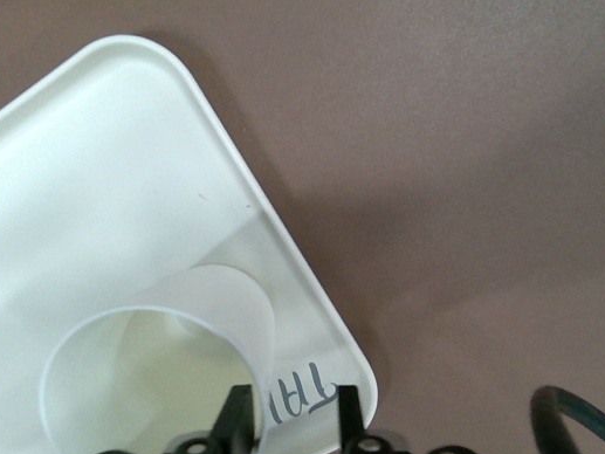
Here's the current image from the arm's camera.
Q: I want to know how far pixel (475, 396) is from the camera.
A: It's 0.222 meters away.
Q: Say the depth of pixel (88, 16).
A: Roughly 0.208 meters.
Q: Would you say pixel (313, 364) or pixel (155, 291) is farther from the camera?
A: Pixel (313, 364) lies farther out.
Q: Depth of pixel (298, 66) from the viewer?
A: Approximately 0.201 meters.
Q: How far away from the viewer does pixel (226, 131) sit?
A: It's 0.205 meters away.
